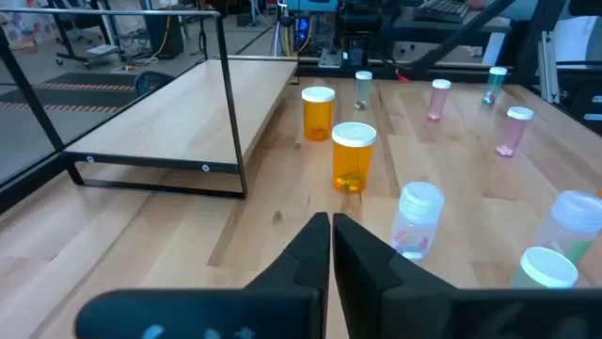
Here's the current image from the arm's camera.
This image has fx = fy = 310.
How far is the pink bottle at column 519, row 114 from the fingertips along the camera's axes (x right, y down, z forward)? Express x, y, z in inches as the signed offset from the fingertips to it.
Answer: [9.8, -3.5, 9.9]
